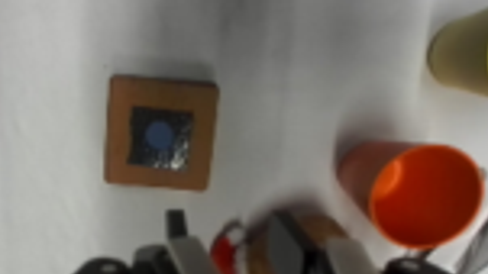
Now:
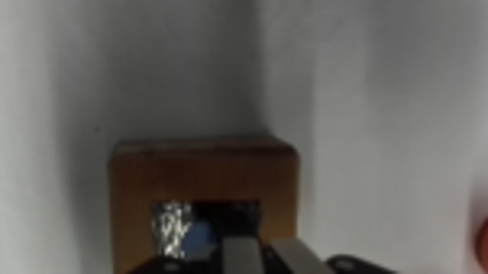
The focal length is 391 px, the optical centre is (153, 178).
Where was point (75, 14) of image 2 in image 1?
out of view
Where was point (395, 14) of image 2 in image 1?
[292, 17]
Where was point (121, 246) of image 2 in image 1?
[111, 132]
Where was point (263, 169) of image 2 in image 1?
[197, 95]
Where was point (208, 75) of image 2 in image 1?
[176, 42]
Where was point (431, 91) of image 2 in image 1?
[312, 67]
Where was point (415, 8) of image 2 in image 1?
[304, 14]
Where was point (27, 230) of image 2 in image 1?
[56, 127]
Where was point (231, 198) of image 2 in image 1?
[177, 111]
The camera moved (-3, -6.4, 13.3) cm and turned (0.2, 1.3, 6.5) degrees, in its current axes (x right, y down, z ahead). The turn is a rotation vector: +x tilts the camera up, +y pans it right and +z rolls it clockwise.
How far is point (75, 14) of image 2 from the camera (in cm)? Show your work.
Match in image 1: out of view, so can't triangulate
Depth by eye ≈ 19.4 cm
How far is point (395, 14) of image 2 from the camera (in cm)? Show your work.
Match in image 1: (292, 17)
Lens distortion: small
Corrected for the turn = (292, 17) rotated by (-0.2, -1.3, -6.5) degrees = (263, 6)
Parallax in x = 263 - 395 = -132 px
Pixels from centre = 263 - 153 = 110 px
Depth = (focal length * move right - pixels from centre * move ahead) / parallax = (391 * (-3) - 110 * 13.3) / (-132) = (-1173 - 1463) / (-132) = -2636 / (-132) = 20.0 cm
